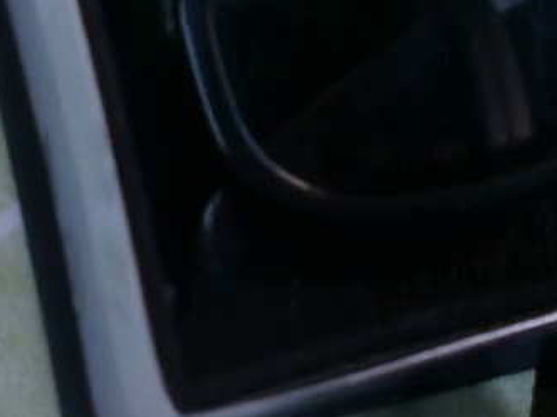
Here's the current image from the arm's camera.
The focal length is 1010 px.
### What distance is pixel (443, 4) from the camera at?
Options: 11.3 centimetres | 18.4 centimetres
11.3 centimetres

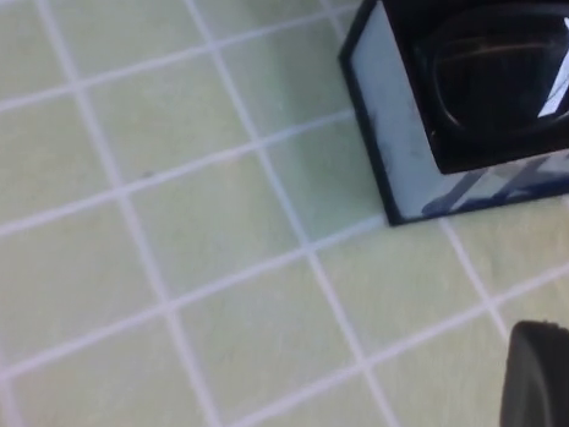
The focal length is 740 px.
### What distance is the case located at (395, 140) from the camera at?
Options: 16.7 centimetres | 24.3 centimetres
24.3 centimetres

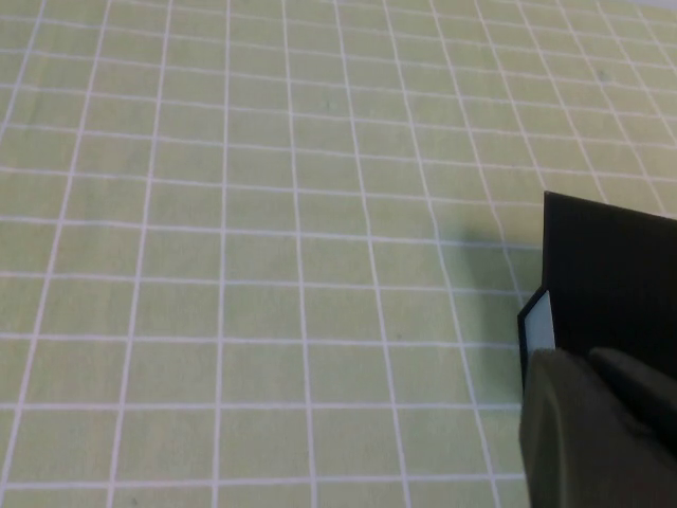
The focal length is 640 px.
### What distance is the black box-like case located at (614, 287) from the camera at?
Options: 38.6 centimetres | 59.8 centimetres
38.6 centimetres

